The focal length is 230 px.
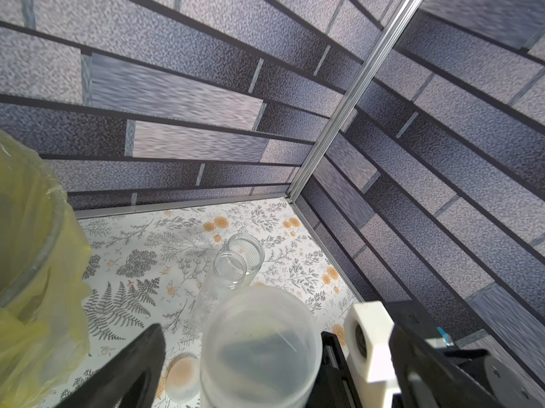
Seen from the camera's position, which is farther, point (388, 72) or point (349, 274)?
point (349, 274)

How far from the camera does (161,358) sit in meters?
0.094

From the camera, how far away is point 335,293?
2.117 feet

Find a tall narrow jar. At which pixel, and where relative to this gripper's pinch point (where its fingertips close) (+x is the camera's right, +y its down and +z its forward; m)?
(224, 278), offset (-0.067, 0.048, 0.227)

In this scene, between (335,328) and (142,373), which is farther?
(335,328)

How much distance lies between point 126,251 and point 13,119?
25.8 centimetres

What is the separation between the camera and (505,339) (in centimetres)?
50.1

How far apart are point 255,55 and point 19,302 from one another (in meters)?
0.504

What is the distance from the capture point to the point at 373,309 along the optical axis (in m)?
0.143

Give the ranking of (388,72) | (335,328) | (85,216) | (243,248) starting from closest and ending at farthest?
1. (243,248)
2. (85,216)
3. (335,328)
4. (388,72)

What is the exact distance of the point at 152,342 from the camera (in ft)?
0.284

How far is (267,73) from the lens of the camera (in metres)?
0.530

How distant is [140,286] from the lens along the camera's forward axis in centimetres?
43.3

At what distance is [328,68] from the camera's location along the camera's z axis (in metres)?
0.609

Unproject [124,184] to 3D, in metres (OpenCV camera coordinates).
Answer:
(-0.336, -0.042, 0.522)

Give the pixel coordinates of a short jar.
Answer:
(244, 252)

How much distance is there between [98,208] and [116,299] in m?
0.228

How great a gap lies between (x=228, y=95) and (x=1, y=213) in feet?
1.338

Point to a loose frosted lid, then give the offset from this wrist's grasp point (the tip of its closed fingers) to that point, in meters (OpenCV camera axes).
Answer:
(183, 376), offset (-0.144, 0.210, 0.275)

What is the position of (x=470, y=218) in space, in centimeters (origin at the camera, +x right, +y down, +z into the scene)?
(45.9, 3.1, 52.6)
